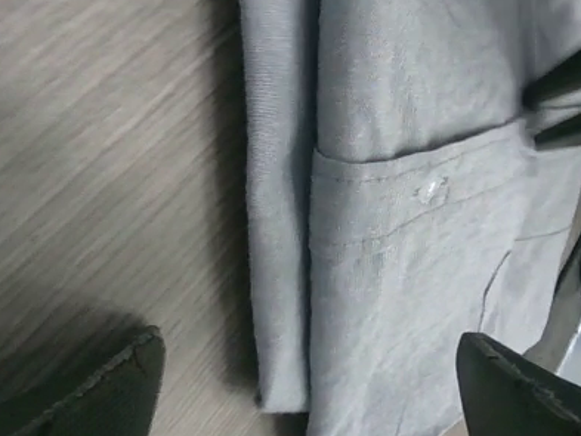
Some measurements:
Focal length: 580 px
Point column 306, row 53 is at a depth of 15.0 cm.
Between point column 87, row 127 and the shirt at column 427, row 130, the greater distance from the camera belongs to the shirt at column 427, row 130.
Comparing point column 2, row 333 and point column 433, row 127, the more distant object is point column 433, row 127.
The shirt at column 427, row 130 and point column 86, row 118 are 10.3 cm apart.
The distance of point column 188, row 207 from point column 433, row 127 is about 8.3 cm.
